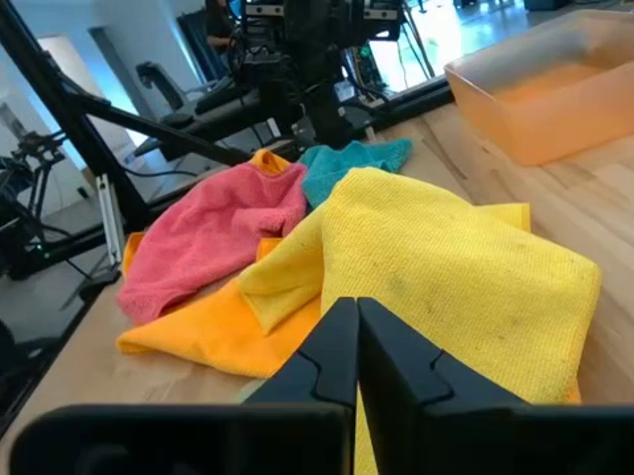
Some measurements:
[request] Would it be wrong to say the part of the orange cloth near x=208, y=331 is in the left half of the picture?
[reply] no
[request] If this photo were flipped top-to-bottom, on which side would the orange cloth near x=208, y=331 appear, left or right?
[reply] left
